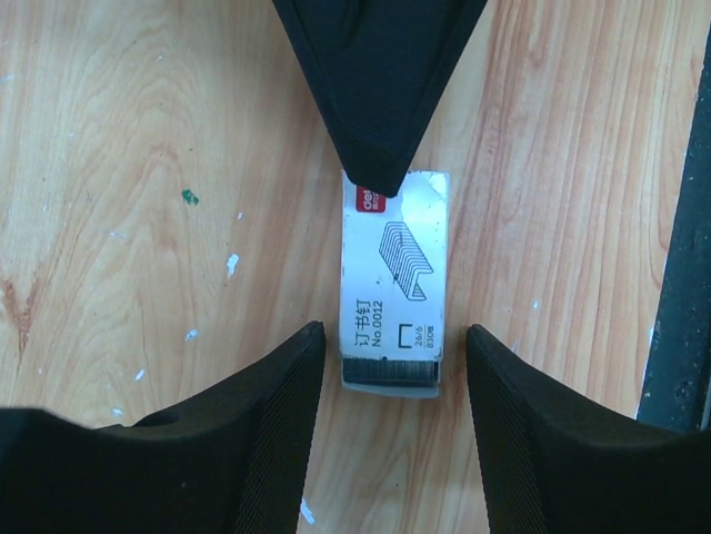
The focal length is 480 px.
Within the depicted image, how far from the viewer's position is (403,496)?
0.15 metres

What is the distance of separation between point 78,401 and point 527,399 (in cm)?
14.4

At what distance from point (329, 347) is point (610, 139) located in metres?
0.11

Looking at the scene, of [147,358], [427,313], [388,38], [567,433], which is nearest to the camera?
[567,433]

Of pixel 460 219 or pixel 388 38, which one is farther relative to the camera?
pixel 460 219

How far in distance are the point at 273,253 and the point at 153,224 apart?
0.04 meters

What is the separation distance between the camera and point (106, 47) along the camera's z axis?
16.1 cm

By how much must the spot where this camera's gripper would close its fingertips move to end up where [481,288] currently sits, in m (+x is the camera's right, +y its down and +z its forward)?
(0.028, -0.013, 0.002)

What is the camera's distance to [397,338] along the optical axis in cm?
13.9

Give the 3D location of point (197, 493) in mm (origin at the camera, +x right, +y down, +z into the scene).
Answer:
(-18, 26, 57)

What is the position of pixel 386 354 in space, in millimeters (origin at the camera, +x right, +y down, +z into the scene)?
(9, 25, 139)

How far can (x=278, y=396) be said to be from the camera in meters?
0.09

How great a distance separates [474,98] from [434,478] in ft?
0.40

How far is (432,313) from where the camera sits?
0.453 feet

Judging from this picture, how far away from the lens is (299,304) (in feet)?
0.51

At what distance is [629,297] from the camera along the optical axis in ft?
0.48

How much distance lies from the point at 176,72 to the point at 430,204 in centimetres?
9.3

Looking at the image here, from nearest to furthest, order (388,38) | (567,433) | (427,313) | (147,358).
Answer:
1. (567,433)
2. (388,38)
3. (427,313)
4. (147,358)

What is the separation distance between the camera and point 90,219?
0.16 m

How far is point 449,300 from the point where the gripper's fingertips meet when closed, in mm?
20

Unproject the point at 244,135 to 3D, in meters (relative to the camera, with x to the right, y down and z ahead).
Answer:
(-0.035, -0.042, 0.157)

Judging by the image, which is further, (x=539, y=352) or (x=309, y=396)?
(x=539, y=352)

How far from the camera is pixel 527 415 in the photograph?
2.97 inches

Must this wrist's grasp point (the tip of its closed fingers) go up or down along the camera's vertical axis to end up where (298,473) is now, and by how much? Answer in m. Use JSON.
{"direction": "down", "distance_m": 0.027}

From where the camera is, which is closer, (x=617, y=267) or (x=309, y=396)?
(x=309, y=396)

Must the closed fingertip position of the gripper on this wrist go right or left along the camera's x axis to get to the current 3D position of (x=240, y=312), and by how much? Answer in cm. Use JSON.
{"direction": "left", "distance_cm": 4.9}
